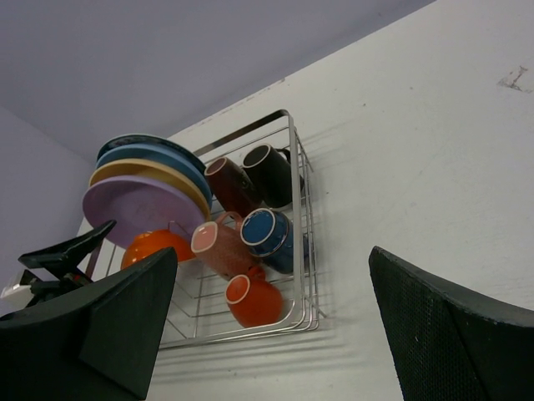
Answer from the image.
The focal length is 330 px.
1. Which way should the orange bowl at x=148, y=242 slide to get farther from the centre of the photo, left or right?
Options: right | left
left
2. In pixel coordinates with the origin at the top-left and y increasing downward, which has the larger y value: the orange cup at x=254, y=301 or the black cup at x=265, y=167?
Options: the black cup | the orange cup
the orange cup
